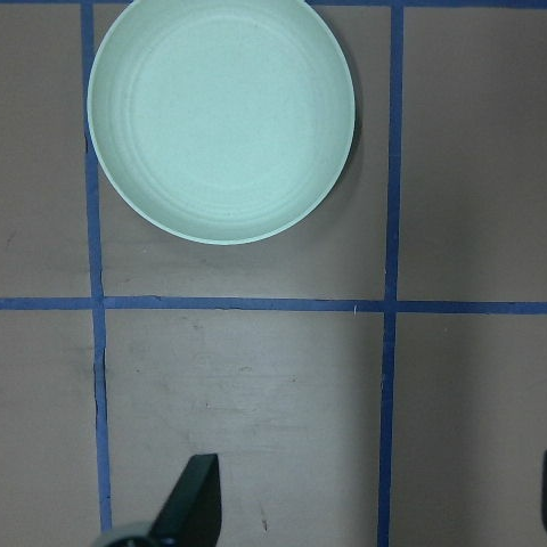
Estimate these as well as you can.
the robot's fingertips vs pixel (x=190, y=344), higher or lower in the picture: Lower
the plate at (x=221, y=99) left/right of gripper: Left
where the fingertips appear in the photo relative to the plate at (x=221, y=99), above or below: Below
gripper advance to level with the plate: 273mm
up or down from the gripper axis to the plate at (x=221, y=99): Up
